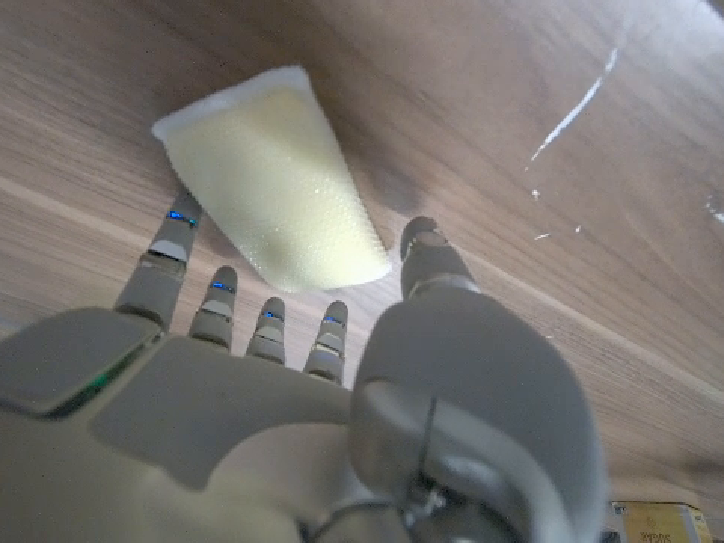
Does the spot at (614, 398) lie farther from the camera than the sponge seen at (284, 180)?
yes

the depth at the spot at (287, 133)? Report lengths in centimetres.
12.5 cm, roughly.

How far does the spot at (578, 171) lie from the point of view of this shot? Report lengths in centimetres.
I'd say 14.0 cm.

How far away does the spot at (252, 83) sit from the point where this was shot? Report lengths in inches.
The camera is 4.7 in from the spot at (252, 83).

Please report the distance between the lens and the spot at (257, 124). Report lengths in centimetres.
The depth is 12.3 cm.

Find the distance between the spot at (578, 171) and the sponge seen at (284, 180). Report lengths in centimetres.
It's about 11.7 cm.

